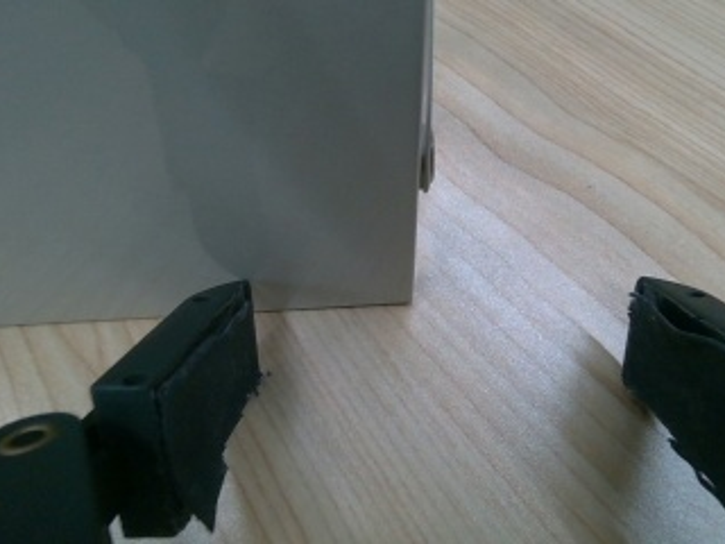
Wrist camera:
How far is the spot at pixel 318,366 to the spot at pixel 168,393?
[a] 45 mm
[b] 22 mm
a
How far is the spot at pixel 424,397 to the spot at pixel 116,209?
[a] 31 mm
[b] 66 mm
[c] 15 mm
b
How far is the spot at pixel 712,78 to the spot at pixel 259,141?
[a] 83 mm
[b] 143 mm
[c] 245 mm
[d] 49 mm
b
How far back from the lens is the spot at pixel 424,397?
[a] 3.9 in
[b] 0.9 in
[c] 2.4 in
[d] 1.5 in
a
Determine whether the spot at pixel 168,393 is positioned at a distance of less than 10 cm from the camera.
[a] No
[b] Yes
b
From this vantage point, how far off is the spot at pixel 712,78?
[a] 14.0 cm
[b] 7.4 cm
a
